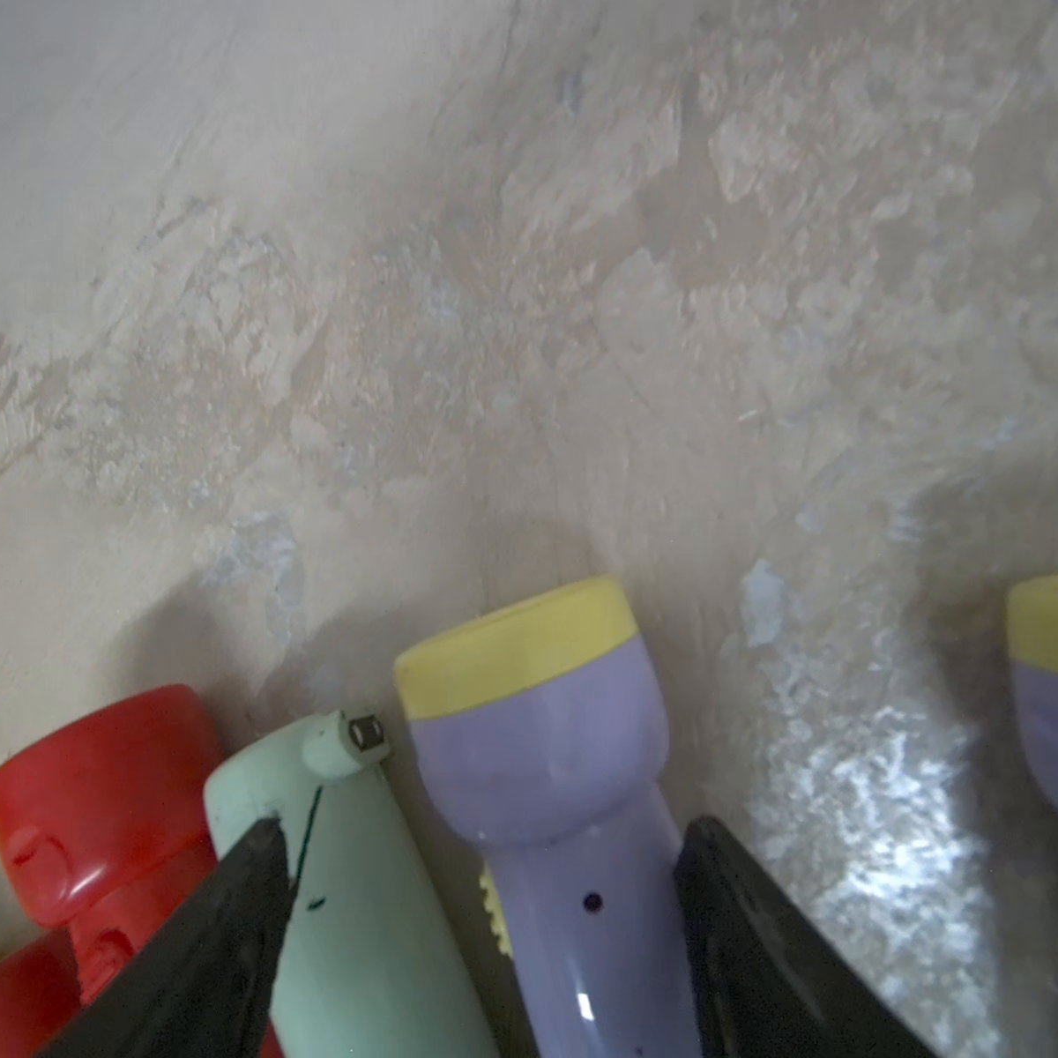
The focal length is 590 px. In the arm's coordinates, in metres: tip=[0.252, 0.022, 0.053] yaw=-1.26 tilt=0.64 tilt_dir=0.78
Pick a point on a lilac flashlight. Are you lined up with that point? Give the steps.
Lilac flashlight: at (550, 750)
Spot straight below the gripper: (493, 857)
Gap right in the picture ≈ 0.011 m
Gap up in the picture ≈ 0.017 m
Picture right, in the arm's axes = (cos(yaw), sin(yaw)) = (cos(-1.26), sin(-1.26)) = (0.306, -0.952)
Picture up, in the arm's axes = (-sin(yaw), cos(yaw)) = (0.952, 0.306)
Move = gap right * picture right + gap up * picture up = 0.011 * (0.306, -0.952) + 0.017 * (0.952, 0.306) = (0.020, -0.005) m
Target = tip + move = (0.252, 0.022) + (0.020, -0.005) = (0.272, 0.017) m
Length of the move = sqrt(0.020^2 + (-0.005)^2) = 0.021 m
Lined up (within 0.02 m)? 0.021 >= 0.02, so no
